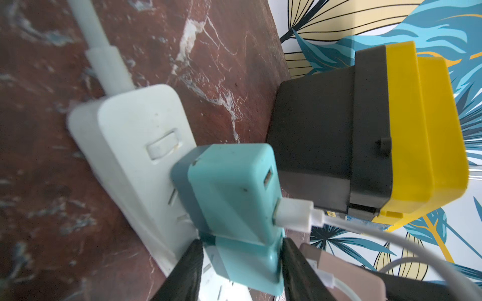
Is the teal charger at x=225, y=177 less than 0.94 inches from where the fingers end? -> No.
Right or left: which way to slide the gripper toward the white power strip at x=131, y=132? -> Left.
